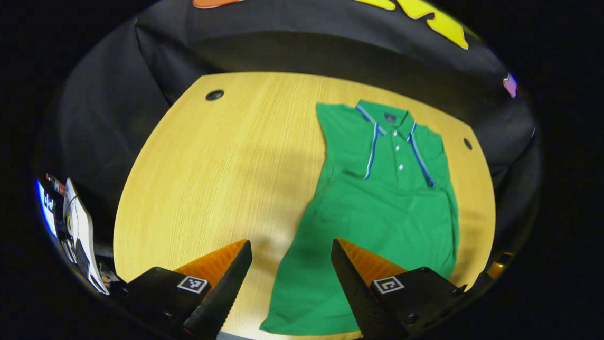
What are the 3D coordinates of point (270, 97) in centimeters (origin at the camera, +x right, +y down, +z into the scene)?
(-7.3, -19.5, 36.3)

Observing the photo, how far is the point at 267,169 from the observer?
285mm

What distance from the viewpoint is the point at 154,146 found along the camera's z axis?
1.003 feet

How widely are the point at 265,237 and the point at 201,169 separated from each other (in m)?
0.19

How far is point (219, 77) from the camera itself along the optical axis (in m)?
0.41

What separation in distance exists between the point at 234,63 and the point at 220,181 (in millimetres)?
354

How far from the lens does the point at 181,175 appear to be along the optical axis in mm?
277

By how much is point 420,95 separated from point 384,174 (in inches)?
12.95

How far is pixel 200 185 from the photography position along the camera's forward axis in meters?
0.27

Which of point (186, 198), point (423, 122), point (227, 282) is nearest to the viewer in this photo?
point (227, 282)

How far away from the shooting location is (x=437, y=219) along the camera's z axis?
0.24m

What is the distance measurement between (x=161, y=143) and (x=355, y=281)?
1.555 ft

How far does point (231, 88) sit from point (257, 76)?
0.287 ft

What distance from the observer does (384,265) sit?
3.45 inches

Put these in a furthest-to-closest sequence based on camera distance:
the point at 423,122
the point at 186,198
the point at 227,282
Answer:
1. the point at 423,122
2. the point at 186,198
3. the point at 227,282

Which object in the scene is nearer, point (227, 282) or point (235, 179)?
point (227, 282)

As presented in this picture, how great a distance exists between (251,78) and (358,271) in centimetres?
51.6

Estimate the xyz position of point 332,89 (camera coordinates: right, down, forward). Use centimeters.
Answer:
(7.8, -23.0, 37.7)

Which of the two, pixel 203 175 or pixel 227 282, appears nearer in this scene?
pixel 227 282

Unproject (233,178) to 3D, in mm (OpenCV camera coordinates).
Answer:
(-119, 16, 277)

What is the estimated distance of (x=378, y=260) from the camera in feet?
0.32

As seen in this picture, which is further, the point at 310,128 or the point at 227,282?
the point at 310,128

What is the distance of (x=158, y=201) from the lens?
248mm
